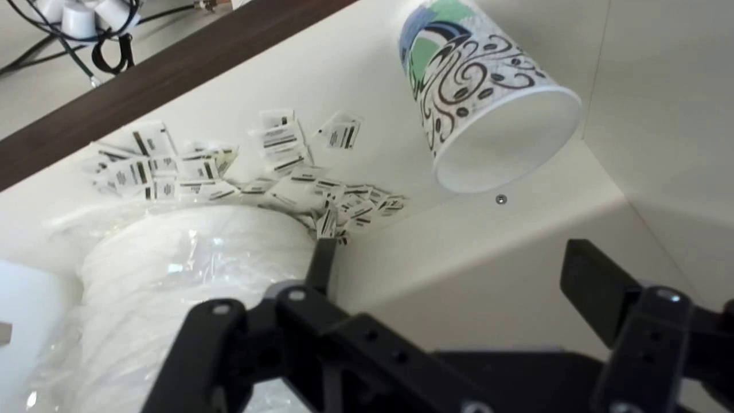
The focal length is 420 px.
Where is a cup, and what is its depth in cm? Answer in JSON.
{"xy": [500, 116], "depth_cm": 21.7}
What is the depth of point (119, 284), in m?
0.336
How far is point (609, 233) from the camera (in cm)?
45.9
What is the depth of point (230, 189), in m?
0.373
